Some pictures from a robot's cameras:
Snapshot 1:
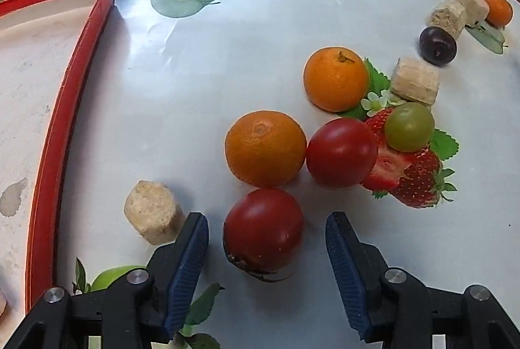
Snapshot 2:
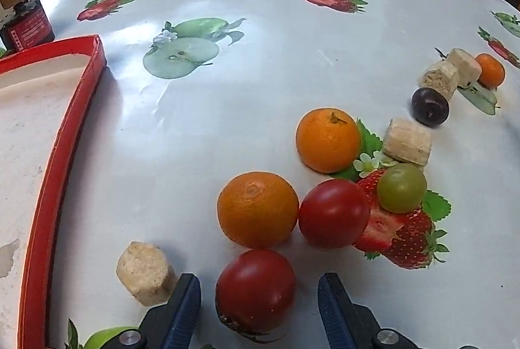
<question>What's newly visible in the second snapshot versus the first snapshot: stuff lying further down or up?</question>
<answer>up</answer>
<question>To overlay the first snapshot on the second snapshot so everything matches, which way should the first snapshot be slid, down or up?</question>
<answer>down</answer>
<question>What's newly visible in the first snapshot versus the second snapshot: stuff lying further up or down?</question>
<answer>down</answer>
